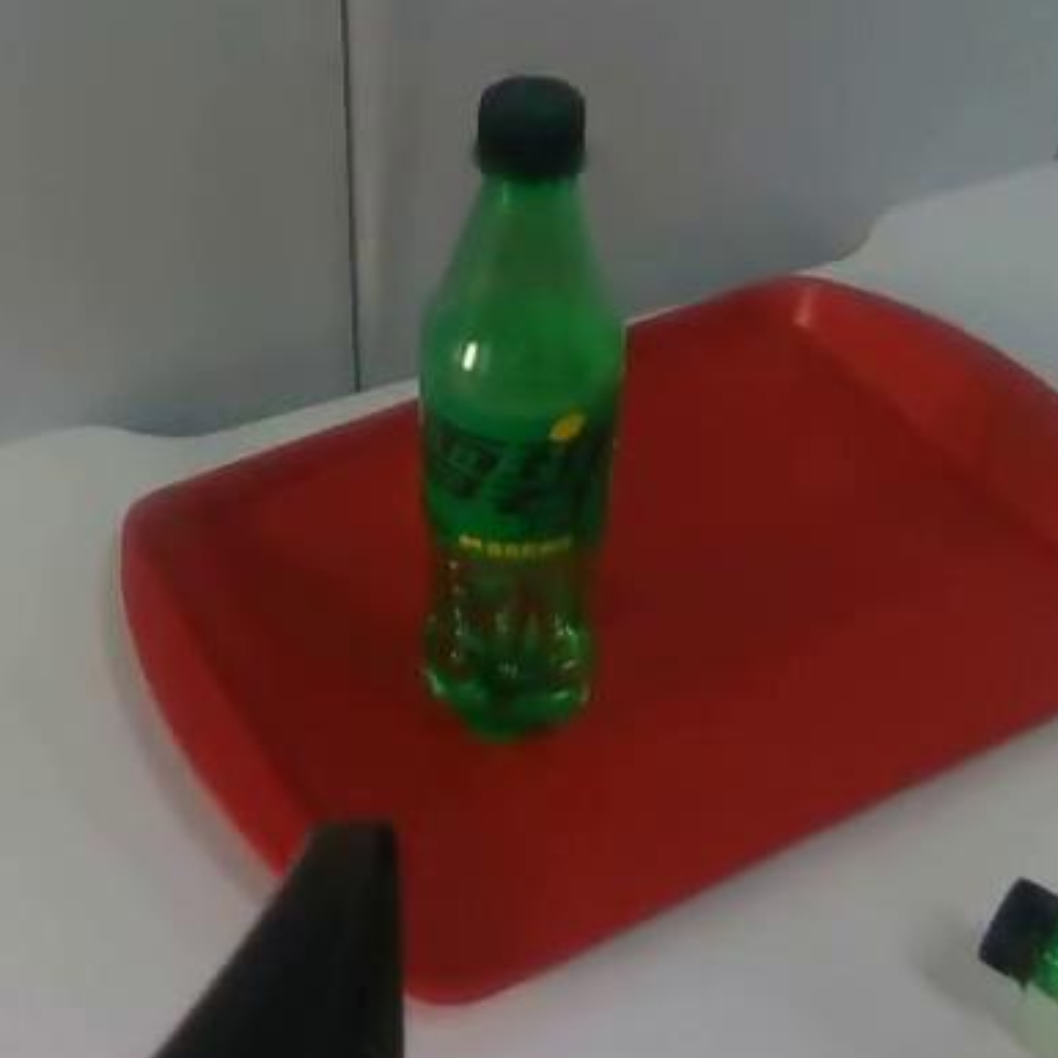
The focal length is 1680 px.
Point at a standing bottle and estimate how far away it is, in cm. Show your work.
Location: (520, 465)
Endpoints: (421, 401), (616, 414)
Apparent size = √((616 − 421)² + (414 − 401)²) = 195 px
Physical size ≈ 5.8 cm
Depth = focal length × physical size / apparent size = 1680 × 5.8 / 195 = 50.0 cm
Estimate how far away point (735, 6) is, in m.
0.73
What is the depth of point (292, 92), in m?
0.67
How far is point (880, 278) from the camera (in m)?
0.81
